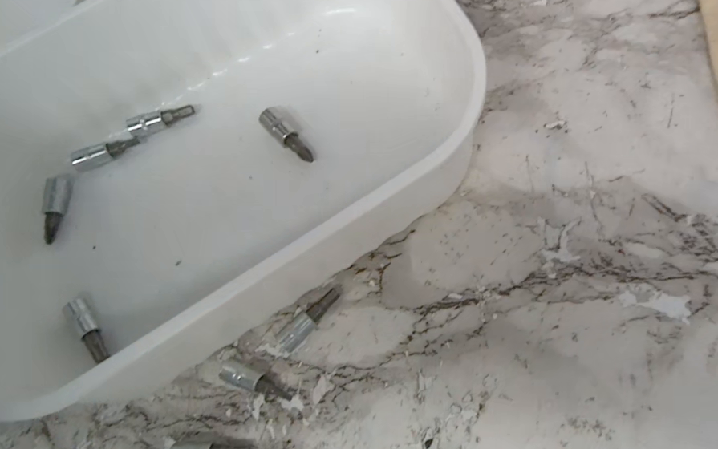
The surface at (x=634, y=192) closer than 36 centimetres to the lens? Yes.
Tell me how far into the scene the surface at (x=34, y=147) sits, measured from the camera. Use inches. 12.6 inches.
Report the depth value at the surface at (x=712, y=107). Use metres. 0.253 metres.
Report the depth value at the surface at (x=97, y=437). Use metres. 0.279 metres.
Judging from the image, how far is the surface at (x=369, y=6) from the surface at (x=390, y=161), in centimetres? 9.7 centimetres.
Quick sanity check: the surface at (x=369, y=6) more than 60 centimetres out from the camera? No.
